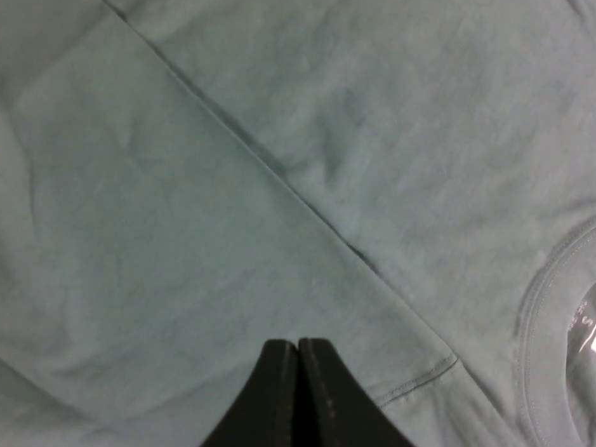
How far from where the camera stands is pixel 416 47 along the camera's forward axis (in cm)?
31.2

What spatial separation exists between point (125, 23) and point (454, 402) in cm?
25.1

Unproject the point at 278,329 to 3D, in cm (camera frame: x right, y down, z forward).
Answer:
(-1.0, 5.4, 29.0)

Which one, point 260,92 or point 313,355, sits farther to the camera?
point 260,92

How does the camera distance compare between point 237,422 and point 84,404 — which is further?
point 84,404

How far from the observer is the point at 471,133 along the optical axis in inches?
12.66

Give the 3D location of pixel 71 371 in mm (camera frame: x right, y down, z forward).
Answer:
(-109, 71, 271)

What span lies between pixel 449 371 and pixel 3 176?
240 millimetres

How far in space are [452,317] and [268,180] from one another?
12.3cm

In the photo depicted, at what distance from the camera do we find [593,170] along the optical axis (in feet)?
1.125

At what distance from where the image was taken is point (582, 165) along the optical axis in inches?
13.45

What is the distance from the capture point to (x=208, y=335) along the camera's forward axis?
28.3cm

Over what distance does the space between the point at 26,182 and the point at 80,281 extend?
0.052m

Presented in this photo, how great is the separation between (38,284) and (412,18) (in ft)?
0.770

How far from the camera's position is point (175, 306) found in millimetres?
280

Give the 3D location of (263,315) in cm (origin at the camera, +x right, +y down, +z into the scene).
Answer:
(-1.8, 4.6, 28.8)

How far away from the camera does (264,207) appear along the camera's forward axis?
28.6 cm

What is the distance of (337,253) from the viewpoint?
0.980 ft

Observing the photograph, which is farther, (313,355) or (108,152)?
(108,152)

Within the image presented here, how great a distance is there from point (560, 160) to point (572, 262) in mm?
58

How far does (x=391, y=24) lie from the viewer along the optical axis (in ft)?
1.003
